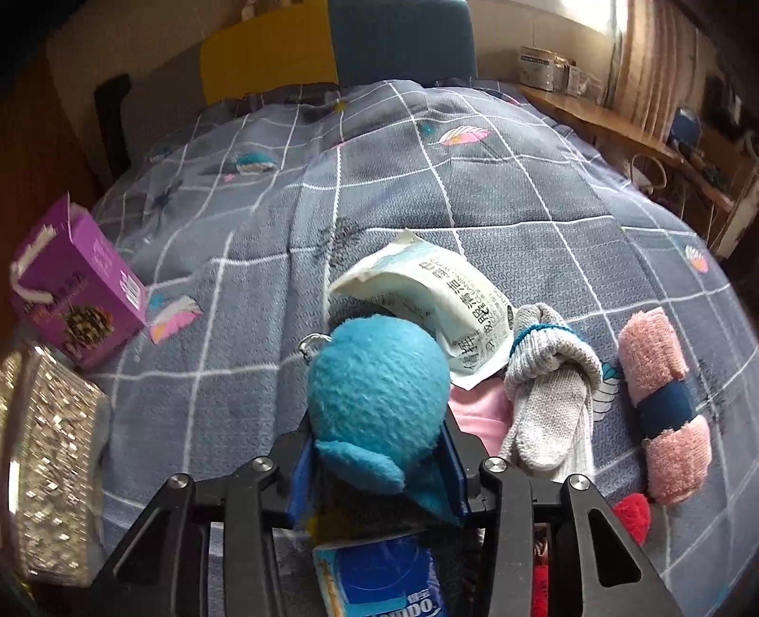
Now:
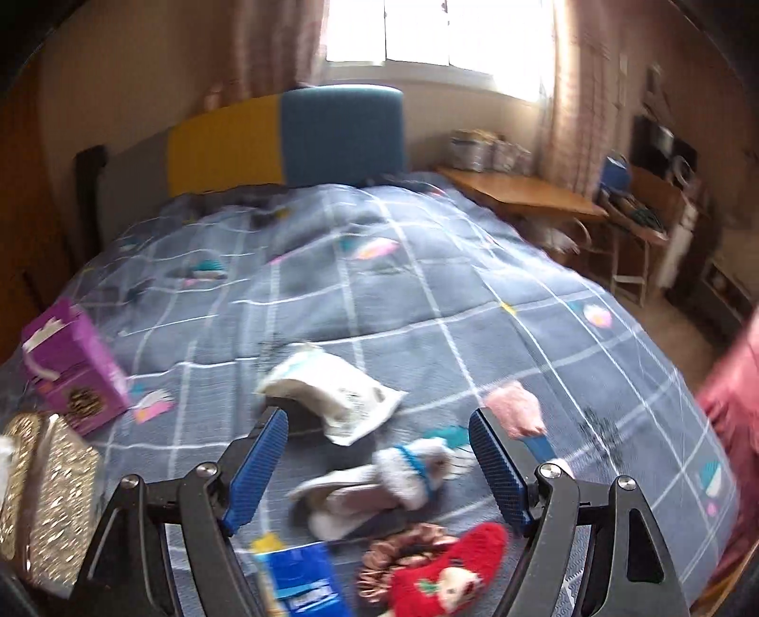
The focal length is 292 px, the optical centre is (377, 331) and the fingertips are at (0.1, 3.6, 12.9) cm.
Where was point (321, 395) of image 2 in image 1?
[435, 303]
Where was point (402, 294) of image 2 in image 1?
[504, 185]
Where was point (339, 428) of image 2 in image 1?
[461, 360]
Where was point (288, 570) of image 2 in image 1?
[368, 576]
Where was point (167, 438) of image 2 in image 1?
[189, 361]
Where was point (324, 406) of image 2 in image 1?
[439, 322]
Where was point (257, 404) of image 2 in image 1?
[323, 308]
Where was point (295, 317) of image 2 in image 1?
[369, 201]
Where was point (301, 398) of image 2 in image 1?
[397, 306]
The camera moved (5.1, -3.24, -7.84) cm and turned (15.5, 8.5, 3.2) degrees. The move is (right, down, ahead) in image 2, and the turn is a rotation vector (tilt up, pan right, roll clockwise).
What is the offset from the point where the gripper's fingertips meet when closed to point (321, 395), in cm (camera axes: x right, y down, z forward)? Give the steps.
In image 1: (435, 303)
Lens distortion: small
Corrected for the turn = (435, 303) rotated by (-15.5, -8.5, -3.2) degrees = (392, 381)
Shift in x = 392 - 321 = 71 px
Pixels from centre = 392 - 377 = 15 px
Depth = (focal length · move right - pixels from centre · move ahead) / shift = (292 · 5.1 - 15 · (-7.84)) / 71 = (1489.2 - (-117.6)) / 71 = 1606.8 / 71 = 22.6 cm
Right of the camera ≈ -4.5 cm
Down from the camera ≈ 5.1 cm
Offset = (right, down, depth) - fingertips = (-4.5, 5.1, 22.6) - (0.1, 3.6, 12.9) = (-4.6, 1.5, 9.7) cm
Between the fingers? no
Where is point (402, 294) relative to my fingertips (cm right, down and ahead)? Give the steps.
In image 1: (504, 185)
Lens distortion: too large to triangulate
Depth by eye ≈ 38.0 cm
Right of the camera = (x - centre x) · depth / focal length = (402 - 377) · 38.0 / 292 = 3.3 cm
Down from the camera = (y - centre y) · depth / focal length = (294 - 331) · 38.0 / 292 = -4.8 cm
Offset = (right, down, depth) - fingertips = (3.3, -4.8, 38.0) - (0.1, 3.6, 12.9) = (3.2, -8.4, 25.1) cm
Between the fingers? no
